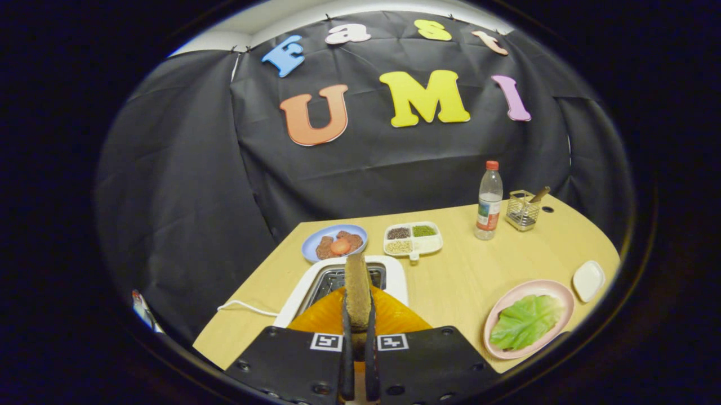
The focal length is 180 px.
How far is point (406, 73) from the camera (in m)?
0.575
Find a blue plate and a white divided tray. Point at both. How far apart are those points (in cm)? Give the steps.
Blue plate: at (315, 239), depth ≈ 58.6 cm
White divided tray: at (431, 244), depth ≈ 45.0 cm
Gap in the image plane ≈ 34.2 cm
Depth gap = 58.6 - 45.0 = 13.6 cm
Total distance = sqrt(gap in the image plane^2 + depth gap^2) = sqrt(34.2^2 + 13.6^2) = 36.8 cm
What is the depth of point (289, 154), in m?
0.727
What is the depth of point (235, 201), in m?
0.630
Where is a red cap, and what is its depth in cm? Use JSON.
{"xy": [492, 166], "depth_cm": 35.3}
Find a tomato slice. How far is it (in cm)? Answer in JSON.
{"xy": [340, 246], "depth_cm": 50.8}
